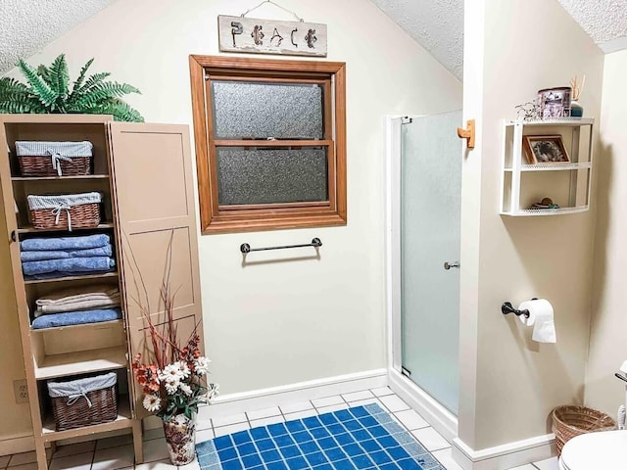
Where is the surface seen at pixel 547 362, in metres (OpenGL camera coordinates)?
(1.06, -0.58, -2.13)

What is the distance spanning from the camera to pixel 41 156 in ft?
6.41

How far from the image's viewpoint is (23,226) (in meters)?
2.10

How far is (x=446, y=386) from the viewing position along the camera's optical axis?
8.09ft

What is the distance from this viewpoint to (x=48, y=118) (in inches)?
75.7

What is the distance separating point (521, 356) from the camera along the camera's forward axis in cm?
208

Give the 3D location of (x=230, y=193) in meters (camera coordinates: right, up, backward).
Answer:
(-0.46, 0.23, -2.60)

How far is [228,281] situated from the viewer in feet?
8.46

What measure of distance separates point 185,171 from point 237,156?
1.47 feet

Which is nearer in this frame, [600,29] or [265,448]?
[600,29]

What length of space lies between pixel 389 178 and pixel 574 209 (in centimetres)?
109

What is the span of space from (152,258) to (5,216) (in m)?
0.69

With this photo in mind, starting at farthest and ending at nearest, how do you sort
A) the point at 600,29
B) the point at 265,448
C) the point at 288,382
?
the point at 288,382, the point at 265,448, the point at 600,29

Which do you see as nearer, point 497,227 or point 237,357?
point 497,227

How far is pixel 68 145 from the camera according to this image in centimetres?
198

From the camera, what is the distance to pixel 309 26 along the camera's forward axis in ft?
8.24

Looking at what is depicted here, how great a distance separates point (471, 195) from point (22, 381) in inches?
90.8

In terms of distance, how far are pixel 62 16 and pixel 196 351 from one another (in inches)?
63.2

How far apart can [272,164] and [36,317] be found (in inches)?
54.3

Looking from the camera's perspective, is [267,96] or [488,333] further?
[267,96]

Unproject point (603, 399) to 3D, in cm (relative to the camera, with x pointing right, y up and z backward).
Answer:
(132, -74, -213)

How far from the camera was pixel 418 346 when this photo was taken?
274cm

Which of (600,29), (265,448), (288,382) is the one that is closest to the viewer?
(600,29)
